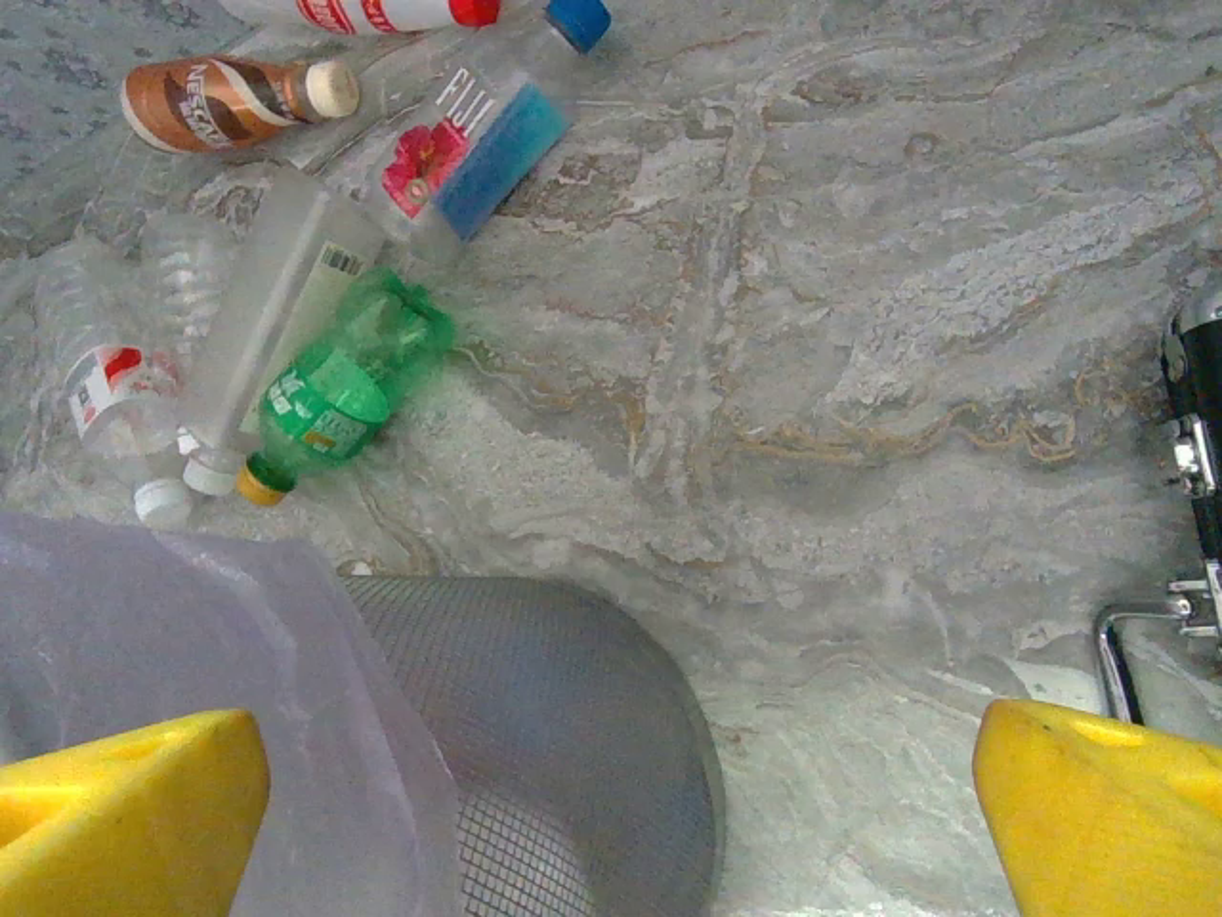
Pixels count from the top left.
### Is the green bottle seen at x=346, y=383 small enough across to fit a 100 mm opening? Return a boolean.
True

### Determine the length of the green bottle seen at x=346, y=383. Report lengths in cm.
~16.2 cm

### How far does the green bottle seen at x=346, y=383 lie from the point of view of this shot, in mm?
~402 mm

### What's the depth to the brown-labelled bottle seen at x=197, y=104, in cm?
~48.1 cm

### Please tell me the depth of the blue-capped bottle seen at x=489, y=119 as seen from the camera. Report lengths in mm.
~376 mm

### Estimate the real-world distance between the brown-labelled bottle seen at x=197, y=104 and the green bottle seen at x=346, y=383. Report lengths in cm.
~24.2 cm

